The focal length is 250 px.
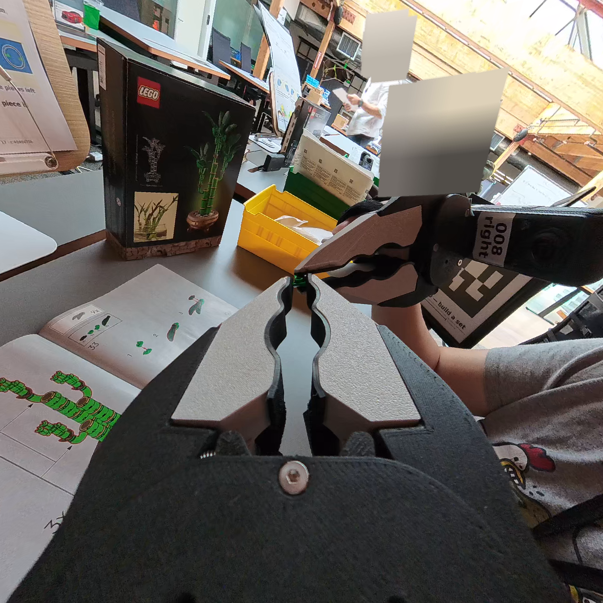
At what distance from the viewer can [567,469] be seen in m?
0.260

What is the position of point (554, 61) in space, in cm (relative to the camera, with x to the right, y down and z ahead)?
(399.7, -379.4, 399.2)

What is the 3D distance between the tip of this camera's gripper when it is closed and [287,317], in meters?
0.341

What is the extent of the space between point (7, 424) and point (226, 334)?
0.283 m

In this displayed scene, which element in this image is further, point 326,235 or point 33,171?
point 326,235

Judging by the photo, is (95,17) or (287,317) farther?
(95,17)

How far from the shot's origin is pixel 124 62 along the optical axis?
260 millimetres

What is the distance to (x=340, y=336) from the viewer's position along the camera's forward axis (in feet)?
0.298

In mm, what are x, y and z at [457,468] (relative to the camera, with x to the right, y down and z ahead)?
(34, 36, 55)

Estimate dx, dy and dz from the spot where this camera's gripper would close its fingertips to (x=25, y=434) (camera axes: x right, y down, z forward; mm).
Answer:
(-243, 132, 71)

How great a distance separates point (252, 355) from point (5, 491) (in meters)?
0.278

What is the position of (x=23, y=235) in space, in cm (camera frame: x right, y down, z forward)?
(-39.5, -9.4, 35.9)

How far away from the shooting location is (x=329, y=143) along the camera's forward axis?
1789 mm

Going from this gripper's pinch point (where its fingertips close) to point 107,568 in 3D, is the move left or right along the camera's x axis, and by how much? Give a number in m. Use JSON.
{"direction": "left", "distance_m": 0.030}

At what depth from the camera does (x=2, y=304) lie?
0.289 m

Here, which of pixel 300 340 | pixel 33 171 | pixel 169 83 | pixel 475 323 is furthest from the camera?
pixel 475 323

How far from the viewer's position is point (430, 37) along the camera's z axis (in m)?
4.995

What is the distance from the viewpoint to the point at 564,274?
153 millimetres

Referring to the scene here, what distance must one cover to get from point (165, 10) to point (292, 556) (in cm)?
701.3

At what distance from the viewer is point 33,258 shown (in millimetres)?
342

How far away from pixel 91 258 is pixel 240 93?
176.99 inches

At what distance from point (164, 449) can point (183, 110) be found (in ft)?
1.337

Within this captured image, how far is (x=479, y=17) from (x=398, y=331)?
6.451 meters

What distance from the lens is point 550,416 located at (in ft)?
0.973

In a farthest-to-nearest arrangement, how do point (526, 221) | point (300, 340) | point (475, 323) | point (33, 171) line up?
point (475, 323) > point (300, 340) > point (33, 171) > point (526, 221)

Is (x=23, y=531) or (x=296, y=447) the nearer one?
(x=23, y=531)

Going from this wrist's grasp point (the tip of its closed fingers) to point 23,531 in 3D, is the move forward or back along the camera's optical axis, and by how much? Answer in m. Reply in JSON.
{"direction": "forward", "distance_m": 0.037}
